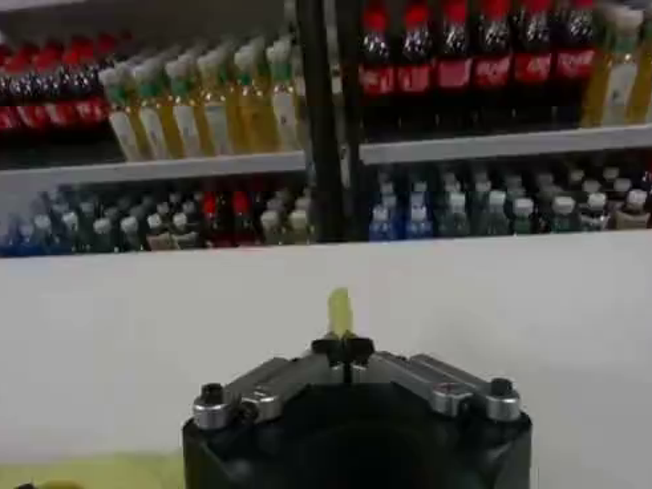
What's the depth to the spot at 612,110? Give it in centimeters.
79.9 centimeters
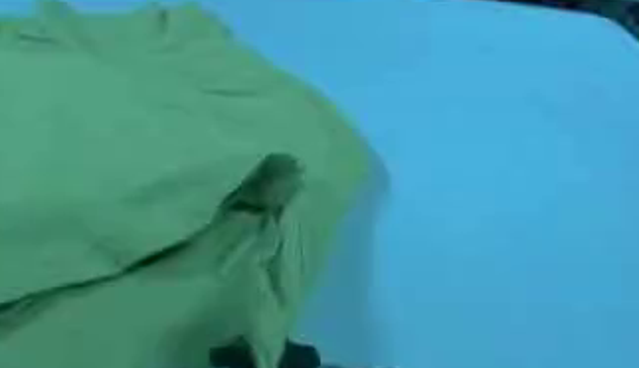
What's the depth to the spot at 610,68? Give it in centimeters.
51.5 centimeters
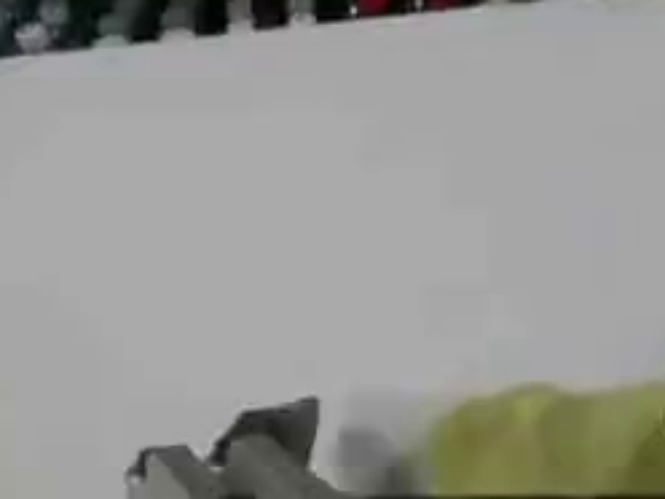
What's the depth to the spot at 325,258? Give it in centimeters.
28.9 centimeters
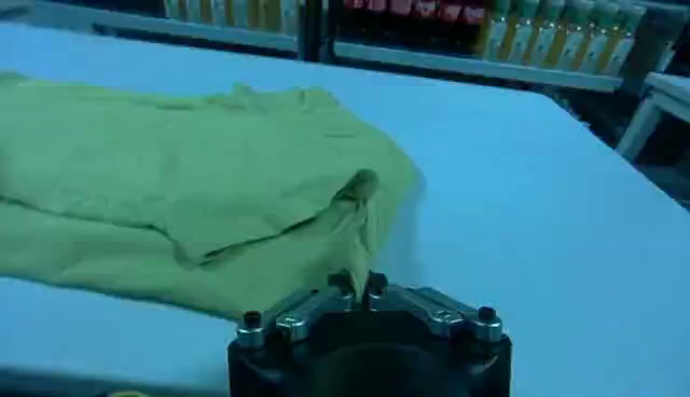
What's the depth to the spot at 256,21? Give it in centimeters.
111.8 centimeters
